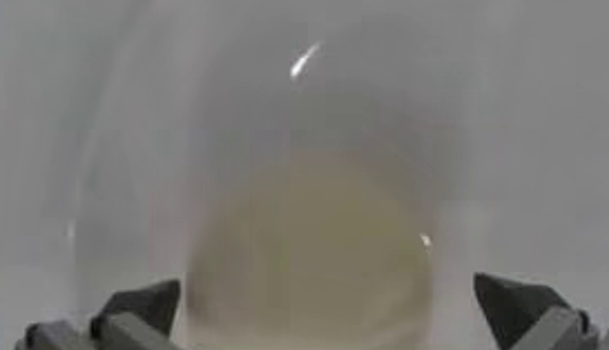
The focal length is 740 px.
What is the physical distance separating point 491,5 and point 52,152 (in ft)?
0.508

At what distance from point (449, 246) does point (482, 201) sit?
0.019 metres

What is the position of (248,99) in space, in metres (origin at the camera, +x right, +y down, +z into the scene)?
(-0.018, -0.025, 0.237)

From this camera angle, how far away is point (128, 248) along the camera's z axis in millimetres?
244

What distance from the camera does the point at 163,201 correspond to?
0.242 m

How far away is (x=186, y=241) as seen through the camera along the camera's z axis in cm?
24.7

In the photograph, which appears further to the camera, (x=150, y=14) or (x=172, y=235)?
(x=172, y=235)

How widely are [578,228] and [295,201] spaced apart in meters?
0.095

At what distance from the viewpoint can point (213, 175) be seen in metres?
0.243

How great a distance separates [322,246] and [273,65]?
6.3 centimetres

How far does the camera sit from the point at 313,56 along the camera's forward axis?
0.235 m

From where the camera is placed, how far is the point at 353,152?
244mm

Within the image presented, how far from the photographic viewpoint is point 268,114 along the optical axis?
24.0cm

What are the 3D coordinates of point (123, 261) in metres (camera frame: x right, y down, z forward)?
(-0.060, 0.028, 0.245)

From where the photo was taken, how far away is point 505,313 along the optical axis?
20.4 centimetres

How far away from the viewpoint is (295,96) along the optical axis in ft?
0.783

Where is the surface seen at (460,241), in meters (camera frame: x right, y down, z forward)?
(0.052, 0.022, 0.249)

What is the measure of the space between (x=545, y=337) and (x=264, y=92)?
0.114 m
